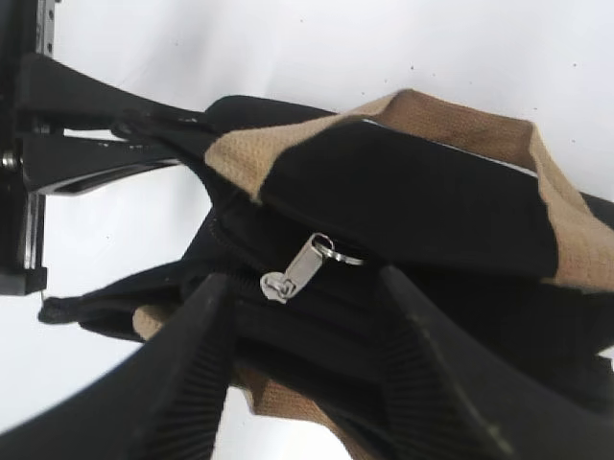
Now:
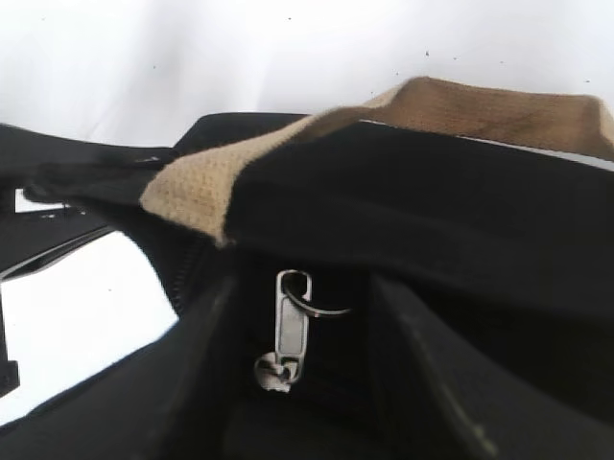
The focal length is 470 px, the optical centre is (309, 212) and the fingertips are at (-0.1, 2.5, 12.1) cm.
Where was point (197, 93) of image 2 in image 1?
[214, 73]
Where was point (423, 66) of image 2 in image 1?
[408, 78]
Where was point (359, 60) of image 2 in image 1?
[356, 65]
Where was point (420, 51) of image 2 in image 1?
[407, 64]
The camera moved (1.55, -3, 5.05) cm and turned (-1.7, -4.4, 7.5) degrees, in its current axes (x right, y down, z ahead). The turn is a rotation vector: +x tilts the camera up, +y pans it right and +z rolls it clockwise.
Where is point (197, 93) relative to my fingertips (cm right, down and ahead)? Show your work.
Match in image 1: (214, 73)
Lens distortion: small
Without the rotation = (214, 73) rotated by (1.7, 4.4, -7.5) degrees = (232, 71)
Parallax in x = 232 − 197 = 35 px
Pixels from centre = 232 − 309 = -77 px
Depth = (focal length × move right − pixels from centre × move ahead) / parallax = (470 × 1.55 − (-77) × 5.05) / 35 = (728.5 − (-388.85)) / 35 = 1117.35 / 35 = 31.9 cm
Right of the camera = (x − centre x) × depth / focal length = (197 − 309) × 31.9 / 470 = -7.6 cm
Down from the camera = (y − centre y) × depth / focal length = (93 − 212) × 31.9 / 470 = -8.1 cm
From the fingertips = (right, down, depth) − fingertips = (-7.6, -8.1, 31.9) − (-0.1, 2.5, 12.1) = (-7.5, -10.6, 19.8) cm
Between the fingers? no
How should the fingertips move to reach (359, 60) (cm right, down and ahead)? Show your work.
Match in image 1: (356, 65)
Lens distortion: small
Without the rotation = (356, 65) rotated by (1.7, 4.4, -7.5) degrees = (372, 41)
Parallax in y = 41 − 60 = -19 px
Pixels from centre = 41 − 212 = -171 px
Depth = (focal length × move down − pixels from centre × move ahead) / parallax = (470 × (-3) − (-171) × 5.05) / (-19) = (-1410 − (-863.55)) / (-19) = -546.45 / (-19) = 28.8 cm
Right of the camera = (x − centre x) × depth / focal length = (359 − 309) × 28.8 / 470 = 3.1 cm
Down from the camera = (y − centre y) × depth / focal length = (60 − 212) × 28.8 / 470 = -9.3 cm
From the fingertips = (right, down, depth) − fingertips = (3.1, -9.3, 28.8) − (-0.1, 2.5, 12.1) = (3.2, -11.8, 16.7) cm
Between the fingers? no
